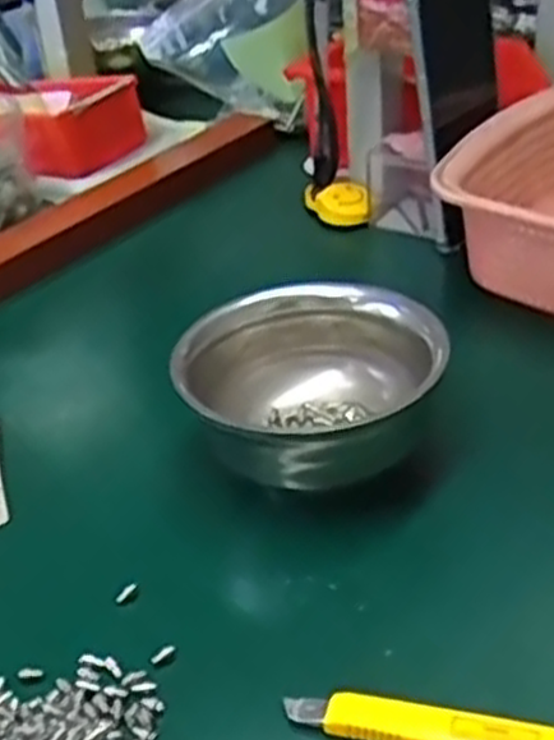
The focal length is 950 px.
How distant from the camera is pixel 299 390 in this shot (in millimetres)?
491

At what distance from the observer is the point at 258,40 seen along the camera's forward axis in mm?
836

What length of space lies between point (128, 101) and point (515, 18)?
0.395 meters

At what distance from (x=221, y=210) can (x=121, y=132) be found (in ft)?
0.349

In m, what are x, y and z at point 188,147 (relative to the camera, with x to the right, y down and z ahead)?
(-0.076, -0.188, 0.842)

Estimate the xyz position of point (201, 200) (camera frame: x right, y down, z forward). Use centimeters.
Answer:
(-6.6, -14.6, 85.1)

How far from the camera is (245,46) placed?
2.788ft

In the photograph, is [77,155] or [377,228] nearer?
[377,228]

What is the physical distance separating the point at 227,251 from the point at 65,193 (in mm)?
153

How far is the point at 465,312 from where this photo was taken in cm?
60.0

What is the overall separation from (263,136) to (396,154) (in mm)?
194

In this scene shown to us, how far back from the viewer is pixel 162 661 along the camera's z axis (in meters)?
0.379

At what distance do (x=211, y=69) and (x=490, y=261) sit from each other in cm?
38.7

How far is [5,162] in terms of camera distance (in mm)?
705

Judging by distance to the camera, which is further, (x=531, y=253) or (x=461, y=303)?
(x=461, y=303)

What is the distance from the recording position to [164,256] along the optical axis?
841 mm

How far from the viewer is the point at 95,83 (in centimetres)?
83.2

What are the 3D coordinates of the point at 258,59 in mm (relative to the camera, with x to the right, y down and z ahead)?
(-16, -262, 844)

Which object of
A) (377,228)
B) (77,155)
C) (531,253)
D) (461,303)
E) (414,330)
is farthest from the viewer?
(77,155)

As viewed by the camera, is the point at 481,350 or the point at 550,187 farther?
the point at 550,187

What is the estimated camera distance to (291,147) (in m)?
0.839

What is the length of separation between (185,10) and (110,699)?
61.5 cm

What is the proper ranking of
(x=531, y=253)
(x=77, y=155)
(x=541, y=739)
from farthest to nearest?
(x=77, y=155), (x=531, y=253), (x=541, y=739)
